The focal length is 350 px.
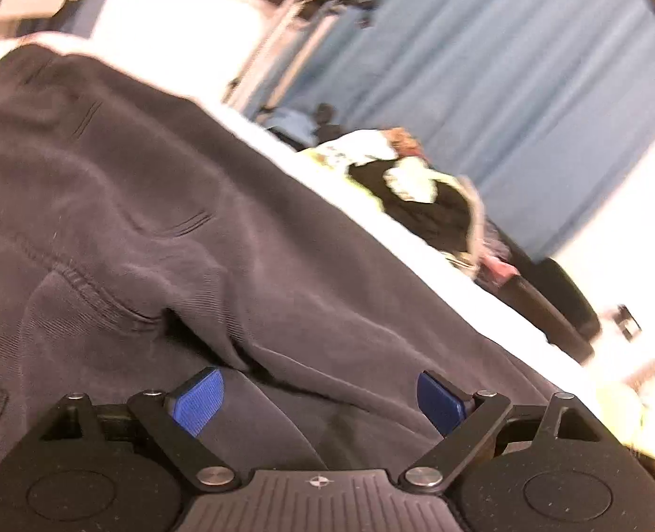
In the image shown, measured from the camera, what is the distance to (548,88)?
1278mm

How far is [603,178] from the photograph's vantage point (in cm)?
150.4

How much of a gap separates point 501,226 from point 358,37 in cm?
118.4

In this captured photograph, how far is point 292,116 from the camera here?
1301 millimetres

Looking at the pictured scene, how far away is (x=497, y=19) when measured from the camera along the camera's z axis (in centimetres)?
112.2

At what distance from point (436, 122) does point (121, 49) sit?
149.6cm

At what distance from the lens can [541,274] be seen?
1690 millimetres

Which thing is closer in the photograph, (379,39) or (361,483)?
(361,483)

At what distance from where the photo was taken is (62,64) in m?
0.218

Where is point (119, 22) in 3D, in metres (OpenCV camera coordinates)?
(-0.949, -1.160, 1.141)

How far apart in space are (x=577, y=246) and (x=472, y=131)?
953mm

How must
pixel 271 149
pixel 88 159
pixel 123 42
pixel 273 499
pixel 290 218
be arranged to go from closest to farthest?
pixel 273 499 < pixel 88 159 < pixel 290 218 < pixel 271 149 < pixel 123 42

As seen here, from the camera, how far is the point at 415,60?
4.187ft

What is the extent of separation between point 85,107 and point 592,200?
2.217 meters

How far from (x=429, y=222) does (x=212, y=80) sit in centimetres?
109.5

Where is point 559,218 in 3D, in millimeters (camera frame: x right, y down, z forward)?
(1309, -289, 1682)

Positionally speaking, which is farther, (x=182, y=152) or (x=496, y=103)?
(x=496, y=103)

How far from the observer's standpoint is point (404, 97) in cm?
137.5

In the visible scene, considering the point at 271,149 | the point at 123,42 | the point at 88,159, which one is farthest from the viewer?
the point at 123,42

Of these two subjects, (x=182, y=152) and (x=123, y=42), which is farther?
(x=123, y=42)

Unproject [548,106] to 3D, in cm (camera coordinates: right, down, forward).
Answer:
(105.6, -78.2, 132.6)

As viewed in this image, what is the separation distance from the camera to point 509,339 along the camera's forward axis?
56.8 centimetres

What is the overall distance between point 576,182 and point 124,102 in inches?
79.75
